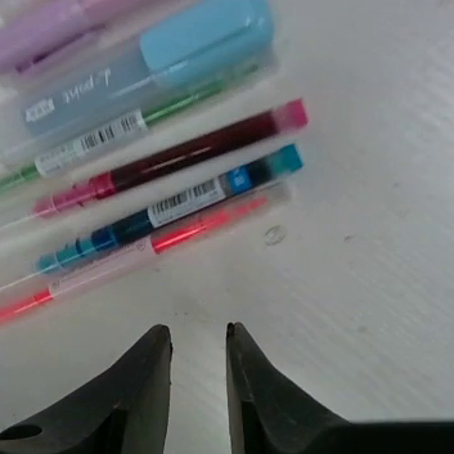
If you sort the blue pen at (x=283, y=162) and the green pen at (x=129, y=126) by negative x ascending, which is at index 0, the blue pen at (x=283, y=162) or the green pen at (x=129, y=126)?
Answer:
the blue pen
Looking from the camera, should the label 'the green pen at (x=129, y=126) is on the left of the blue pen at (x=283, y=162)' be rejected?
Answer:
no
